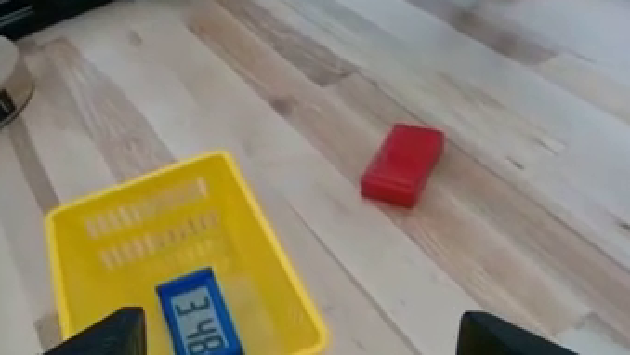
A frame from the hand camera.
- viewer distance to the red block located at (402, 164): 38.7 cm
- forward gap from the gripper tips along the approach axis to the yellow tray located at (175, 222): 25.3 cm
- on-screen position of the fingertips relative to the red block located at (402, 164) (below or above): below
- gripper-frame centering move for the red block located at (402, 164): right: 8.9 cm; down: 3.9 cm
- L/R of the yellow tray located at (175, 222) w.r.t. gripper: left
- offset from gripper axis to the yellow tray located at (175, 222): left: 5.4 cm; down: 6.8 cm
